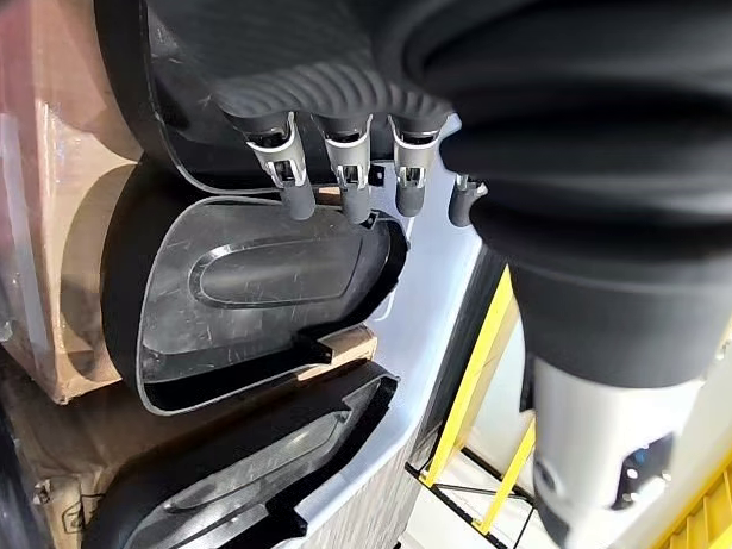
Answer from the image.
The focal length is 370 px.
camera-to-surface at (x=85, y=425) distance (inches)	9.8
real distance the surface at (x=675, y=147) to the surface at (x=85, y=425) (inches)	12.7
distance camera to the surface at (x=346, y=192) (inches)	7.0
the surface at (x=81, y=380) depth estimate (inches)	9.4
